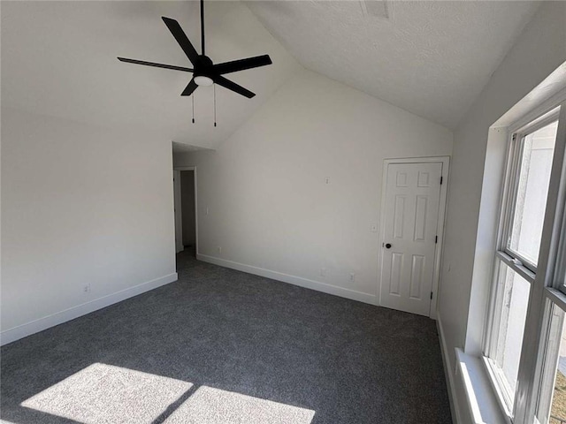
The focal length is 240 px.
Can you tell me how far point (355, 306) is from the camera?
3402mm

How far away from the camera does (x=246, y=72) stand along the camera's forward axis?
3.23 m

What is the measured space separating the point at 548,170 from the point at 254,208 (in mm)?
3821

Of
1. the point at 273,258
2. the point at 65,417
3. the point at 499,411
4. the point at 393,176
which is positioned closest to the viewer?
the point at 499,411

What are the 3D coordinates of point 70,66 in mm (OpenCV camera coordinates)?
(-2004, -1371, 2283)

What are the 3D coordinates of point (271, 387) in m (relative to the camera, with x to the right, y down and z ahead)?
(-0.10, 1.45, 2.00)

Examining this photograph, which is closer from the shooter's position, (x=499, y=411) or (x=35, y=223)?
(x=499, y=411)

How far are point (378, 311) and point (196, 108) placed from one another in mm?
3837

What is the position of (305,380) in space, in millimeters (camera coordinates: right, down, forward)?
(194, 1447, 2082)

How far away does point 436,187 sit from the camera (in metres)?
3.00

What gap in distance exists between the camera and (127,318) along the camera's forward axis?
119 inches

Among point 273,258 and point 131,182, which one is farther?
point 273,258

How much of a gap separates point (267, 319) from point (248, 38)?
132 inches

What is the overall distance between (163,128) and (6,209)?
6.57ft

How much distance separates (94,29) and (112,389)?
3001 mm

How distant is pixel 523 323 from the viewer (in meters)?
1.16

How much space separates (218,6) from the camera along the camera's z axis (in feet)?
7.62

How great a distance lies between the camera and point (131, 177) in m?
3.55

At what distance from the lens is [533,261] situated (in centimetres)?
109

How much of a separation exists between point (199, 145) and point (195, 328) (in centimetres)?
310

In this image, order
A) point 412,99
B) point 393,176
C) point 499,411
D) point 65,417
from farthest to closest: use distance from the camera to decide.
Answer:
point 393,176, point 412,99, point 65,417, point 499,411

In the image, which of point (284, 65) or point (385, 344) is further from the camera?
point (284, 65)

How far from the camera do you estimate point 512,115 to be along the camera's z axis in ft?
4.03
